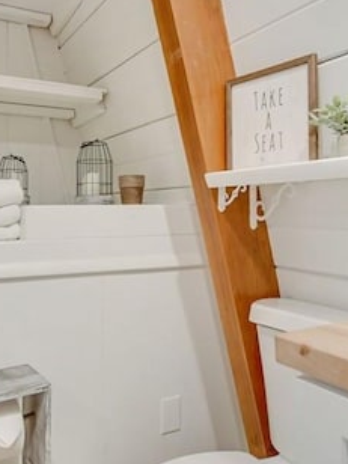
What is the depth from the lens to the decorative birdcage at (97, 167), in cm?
179.4
